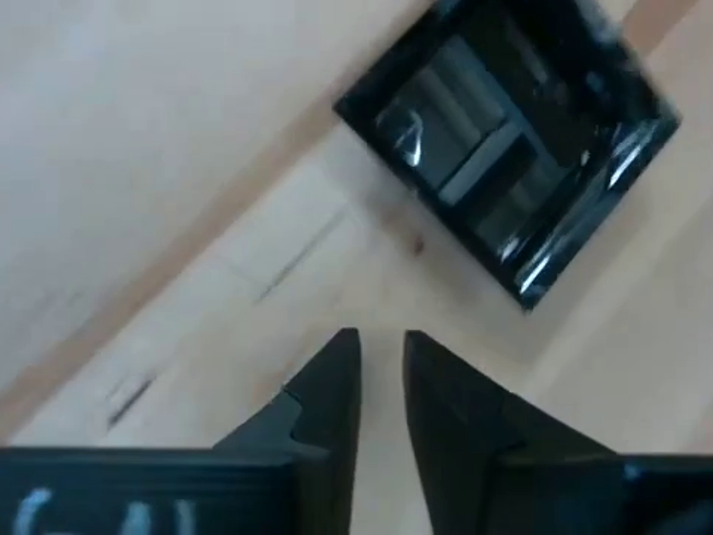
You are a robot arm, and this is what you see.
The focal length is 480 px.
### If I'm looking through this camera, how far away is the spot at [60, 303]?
Seen from the camera, the spot at [60, 303] lies at a depth of 89mm.

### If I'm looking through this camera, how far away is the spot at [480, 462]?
Seen from the camera, the spot at [480, 462] lies at a depth of 63mm.

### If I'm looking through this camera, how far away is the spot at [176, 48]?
Seen from the camera, the spot at [176, 48] lies at a depth of 93mm.

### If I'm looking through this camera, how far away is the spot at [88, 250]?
Seen from the camera, the spot at [88, 250] lies at a depth of 90mm.

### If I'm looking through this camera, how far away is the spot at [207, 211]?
Seen from the camera, the spot at [207, 211] lies at a depth of 96mm.

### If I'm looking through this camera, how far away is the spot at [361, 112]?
Seen from the camera, the spot at [361, 112] lies at a depth of 99mm.

